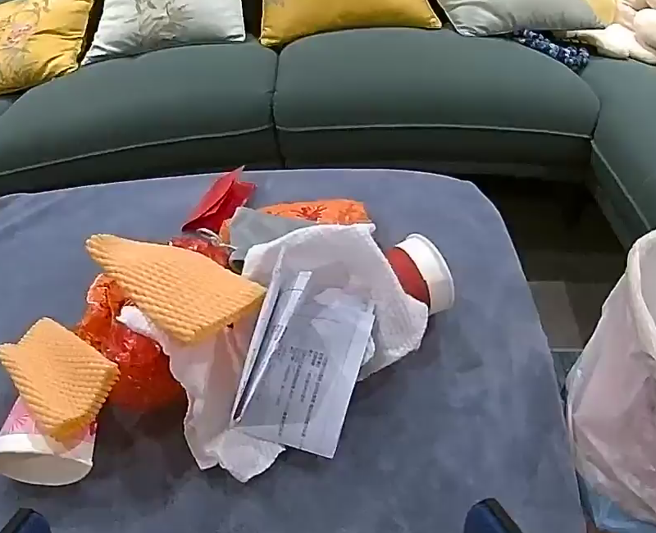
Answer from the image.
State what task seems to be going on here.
Someone or a robot seems to be clearing trash off a table, probably into the bag beside it.
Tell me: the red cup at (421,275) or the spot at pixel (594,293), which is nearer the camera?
the red cup at (421,275)
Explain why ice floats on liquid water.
Ice is less dense than liquid water because its molecules spread out into an open crystal structure as it freezes.
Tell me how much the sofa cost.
Can't tell from the photo.
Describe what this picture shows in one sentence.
A pile of crumpled paper, plastic, orange foam netting and paper cups sits on a table with a grey-blue cover, in front of a green sofa with cushions and next to a pale bag-lined bin.
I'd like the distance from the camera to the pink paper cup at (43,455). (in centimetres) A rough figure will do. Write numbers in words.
twenty-seven centimetres
